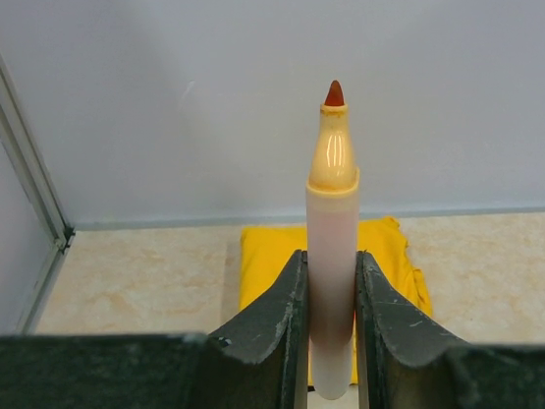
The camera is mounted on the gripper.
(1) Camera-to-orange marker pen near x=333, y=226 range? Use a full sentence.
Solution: The range from the camera to the orange marker pen near x=333, y=226 is 11.3 cm.
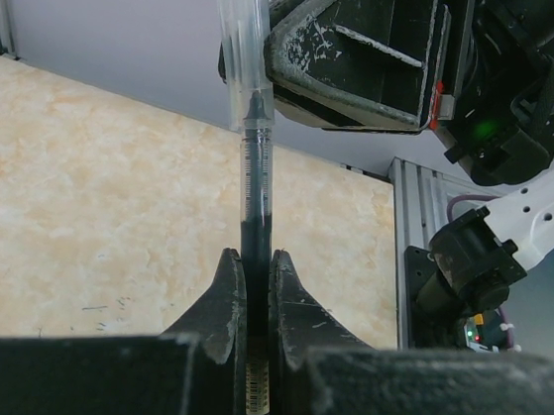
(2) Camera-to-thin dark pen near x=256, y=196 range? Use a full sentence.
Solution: The range from the camera to the thin dark pen near x=256, y=196 is 12.7 cm.
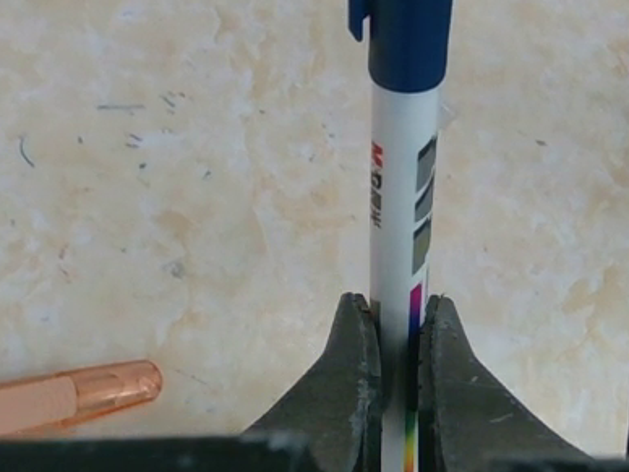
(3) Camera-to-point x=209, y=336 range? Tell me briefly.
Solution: The range from the camera to point x=209, y=336 is 36.4 cm.
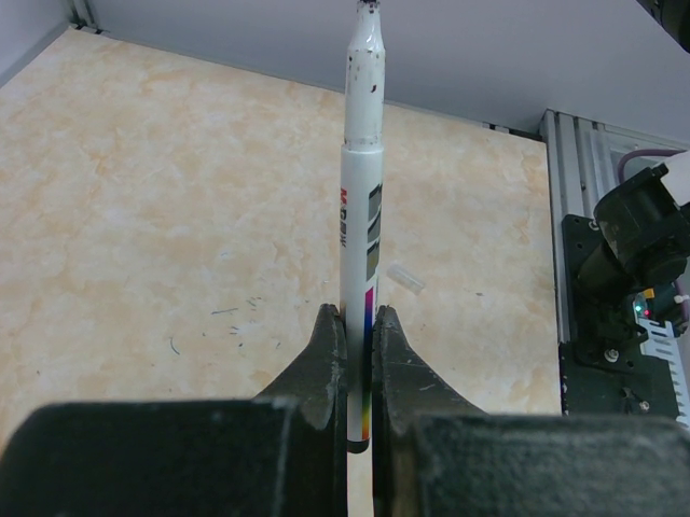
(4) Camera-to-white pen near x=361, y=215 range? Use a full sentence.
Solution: The range from the camera to the white pen near x=361, y=215 is 10.9 cm.
